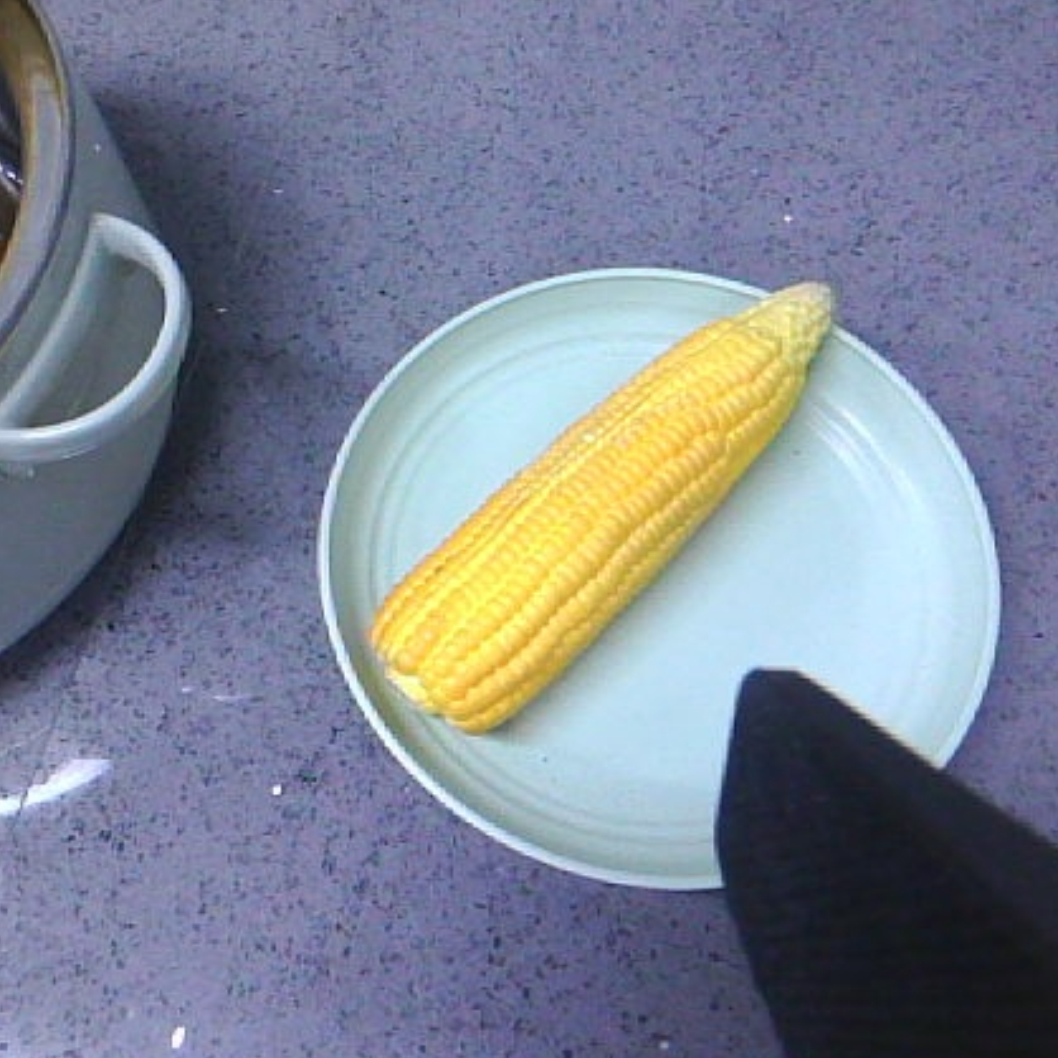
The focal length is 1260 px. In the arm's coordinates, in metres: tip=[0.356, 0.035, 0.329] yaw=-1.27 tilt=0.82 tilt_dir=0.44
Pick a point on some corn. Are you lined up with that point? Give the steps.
Corn: at (510, 598)
Going straight down, the gripper lands at: (451, 954)
Error right in the picture ≈ 0.020 m
Error up in the picture ≈ 0.089 m
Picture right, in the arm's axes = (cos(yaw), sin(yaw)) = (cos(-1.27), sin(-1.27)) = (0.296, -0.955)
Picture up, in the arm's axes = (-sin(yaw), cos(yaw)) = (0.955, 0.296)
Move = error right * picture right + error up * picture up = 0.020 * (0.296, -0.955) + 0.089 * (0.955, 0.296) = (0.091, 0.007) m
Target = tip + move = (0.356, 0.035) + (0.091, 0.007) = (0.447, 0.042) m
Distance to move = sqrt(0.091^2 + 0.007^2) = 0.091 m
Lined up (within 0.02 m)? 0.091 >= 0.02, so no
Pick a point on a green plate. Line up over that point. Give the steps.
Green plate: at (841, 570)
Going straight down, the gripper lands at: (451, 954)
Error right in the picture ≈ 0.121 m
Error up in the picture ≈ 0.109 m
Picture right, in the arm's axes = (cos(yaw), sin(yaw)) = (cos(-1.27), sin(-1.27)) = (0.296, -0.955)
Picture up, in the arm's axes = (-sin(yaw), cos(yaw)) = (0.955, 0.296)
Move = error right * picture right + error up * picture up = 0.121 * (0.296, -0.955) + 0.109 * (0.955, 0.296) = (0.140, -0.083) m
Target = tip + move = (0.356, 0.035) + (0.140, -0.083) = (0.496, -0.048) m
Distance to move = sqrt(0.140^2 + (-0.083)^2) = 0.163 m
Lined up before moving (within 0.02 m)? 0.163 >= 0.02, so no
